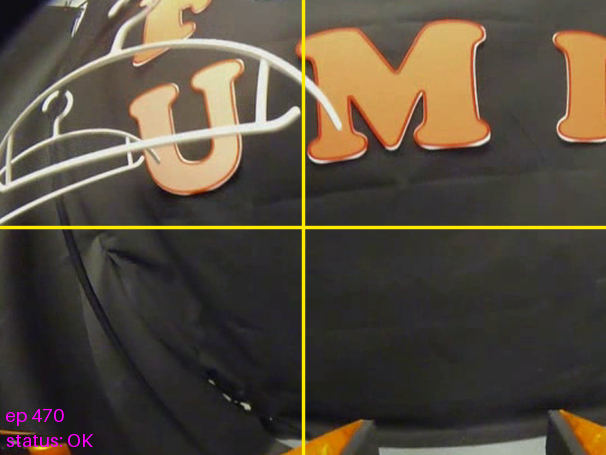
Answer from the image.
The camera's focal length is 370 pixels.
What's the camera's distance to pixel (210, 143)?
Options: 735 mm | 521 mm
735 mm
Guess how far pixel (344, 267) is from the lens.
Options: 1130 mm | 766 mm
766 mm
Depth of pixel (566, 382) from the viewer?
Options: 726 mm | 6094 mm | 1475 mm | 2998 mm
726 mm
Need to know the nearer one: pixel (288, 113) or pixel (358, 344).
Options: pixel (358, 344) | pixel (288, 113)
pixel (288, 113)
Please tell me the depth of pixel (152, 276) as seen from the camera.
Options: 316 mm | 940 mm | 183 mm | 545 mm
940 mm
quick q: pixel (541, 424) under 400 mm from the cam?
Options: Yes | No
No
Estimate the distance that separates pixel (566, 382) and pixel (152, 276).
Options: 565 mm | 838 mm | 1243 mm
1243 mm
